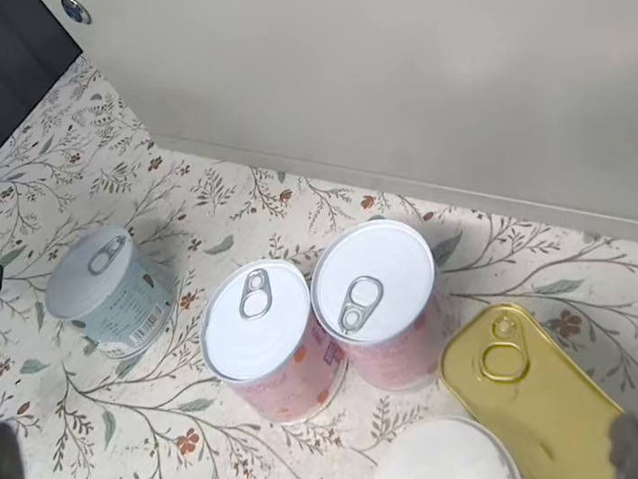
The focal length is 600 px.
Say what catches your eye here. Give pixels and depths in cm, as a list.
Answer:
- tin (530, 408): 30.3 cm

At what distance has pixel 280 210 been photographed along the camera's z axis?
1.661ft

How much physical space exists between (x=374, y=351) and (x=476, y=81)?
149 mm

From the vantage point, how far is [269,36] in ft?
1.230

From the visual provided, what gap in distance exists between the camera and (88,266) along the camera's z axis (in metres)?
0.472

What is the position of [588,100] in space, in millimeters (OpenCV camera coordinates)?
(135, -66, 294)

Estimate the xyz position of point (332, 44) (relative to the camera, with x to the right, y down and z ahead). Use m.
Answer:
(0.008, -0.111, 0.351)

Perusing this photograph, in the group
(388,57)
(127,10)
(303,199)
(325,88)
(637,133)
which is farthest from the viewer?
(303,199)

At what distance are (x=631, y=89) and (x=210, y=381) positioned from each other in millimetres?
322

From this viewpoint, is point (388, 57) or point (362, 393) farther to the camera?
point (362, 393)

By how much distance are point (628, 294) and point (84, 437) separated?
0.377 metres

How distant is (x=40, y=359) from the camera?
0.529 m

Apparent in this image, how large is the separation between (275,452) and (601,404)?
19.6cm

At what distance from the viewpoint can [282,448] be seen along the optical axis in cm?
40.1

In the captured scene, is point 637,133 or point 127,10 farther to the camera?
point 127,10

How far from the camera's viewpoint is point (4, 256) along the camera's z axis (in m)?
0.629

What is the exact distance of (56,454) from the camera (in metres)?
0.470

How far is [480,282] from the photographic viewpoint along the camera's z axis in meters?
0.401
